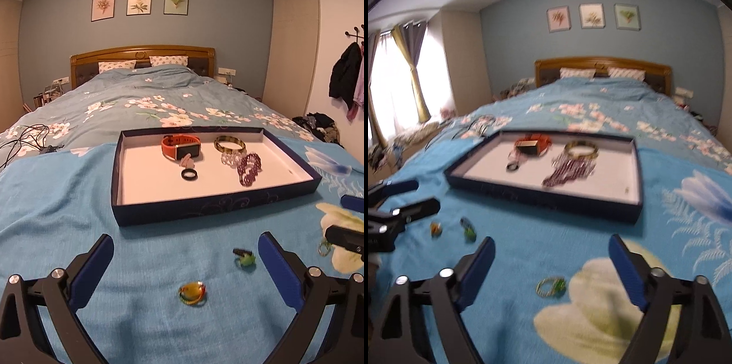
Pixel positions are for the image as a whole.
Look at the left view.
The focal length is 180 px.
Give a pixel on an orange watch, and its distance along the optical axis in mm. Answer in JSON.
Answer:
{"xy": [180, 147], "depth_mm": 269}

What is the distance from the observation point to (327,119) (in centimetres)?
122.3

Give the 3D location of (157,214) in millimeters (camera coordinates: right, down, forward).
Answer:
(-25, 33, 180)

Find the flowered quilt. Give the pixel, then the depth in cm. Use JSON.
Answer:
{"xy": [136, 94], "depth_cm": 82.6}

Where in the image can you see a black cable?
[12,150]

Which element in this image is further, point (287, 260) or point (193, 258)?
point (193, 258)

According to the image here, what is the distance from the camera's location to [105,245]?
0.098m

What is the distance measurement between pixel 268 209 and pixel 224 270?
4.13 inches

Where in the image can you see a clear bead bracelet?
(228, 158)

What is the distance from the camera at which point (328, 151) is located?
384mm

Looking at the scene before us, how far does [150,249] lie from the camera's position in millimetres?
163

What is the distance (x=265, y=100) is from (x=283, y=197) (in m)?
2.635

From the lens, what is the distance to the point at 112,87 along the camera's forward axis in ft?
3.642

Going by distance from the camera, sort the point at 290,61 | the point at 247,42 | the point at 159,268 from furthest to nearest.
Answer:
the point at 247,42 → the point at 290,61 → the point at 159,268

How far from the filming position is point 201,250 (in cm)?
16.4

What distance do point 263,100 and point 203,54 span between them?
1147 millimetres

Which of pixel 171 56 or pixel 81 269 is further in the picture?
pixel 171 56

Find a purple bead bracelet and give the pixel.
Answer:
(249,168)

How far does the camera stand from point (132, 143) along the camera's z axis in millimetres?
312

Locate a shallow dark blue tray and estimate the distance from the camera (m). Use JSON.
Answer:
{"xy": [213, 209], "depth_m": 0.195}

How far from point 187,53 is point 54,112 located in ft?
5.537

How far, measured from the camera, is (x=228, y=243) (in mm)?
171

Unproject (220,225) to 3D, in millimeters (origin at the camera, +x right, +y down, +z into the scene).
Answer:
(42, 48, 189)
